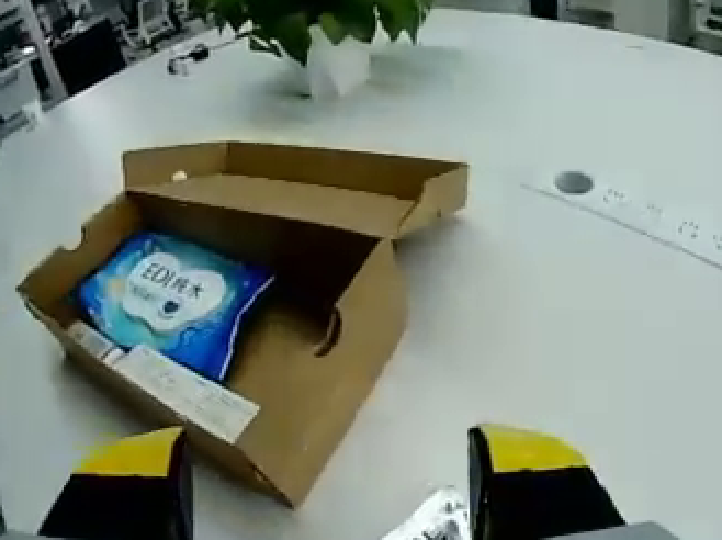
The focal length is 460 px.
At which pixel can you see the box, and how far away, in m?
[251, 306], 0.351 m

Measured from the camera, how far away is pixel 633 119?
49.2 cm

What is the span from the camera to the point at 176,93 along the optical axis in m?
0.962

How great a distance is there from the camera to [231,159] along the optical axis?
1.730 ft

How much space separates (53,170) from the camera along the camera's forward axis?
805 millimetres

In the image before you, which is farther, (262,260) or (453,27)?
(453,27)

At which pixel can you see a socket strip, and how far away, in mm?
(679, 235), 341 mm

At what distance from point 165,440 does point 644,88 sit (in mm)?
713

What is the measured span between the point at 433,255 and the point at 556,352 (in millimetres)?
141

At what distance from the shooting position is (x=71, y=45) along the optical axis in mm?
2132

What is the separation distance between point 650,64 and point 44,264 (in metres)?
0.881

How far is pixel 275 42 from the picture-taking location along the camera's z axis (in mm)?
663

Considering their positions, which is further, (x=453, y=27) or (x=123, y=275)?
(x=453, y=27)

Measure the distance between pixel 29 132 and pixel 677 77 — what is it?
1705 millimetres

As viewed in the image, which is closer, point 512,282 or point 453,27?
point 512,282

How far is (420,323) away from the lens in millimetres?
343

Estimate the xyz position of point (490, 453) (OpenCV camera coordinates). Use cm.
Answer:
(2.9, 4.1, 9.5)

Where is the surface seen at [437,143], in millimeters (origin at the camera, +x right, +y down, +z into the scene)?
(93, -149, 533)

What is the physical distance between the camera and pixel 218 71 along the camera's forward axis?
1.026 metres
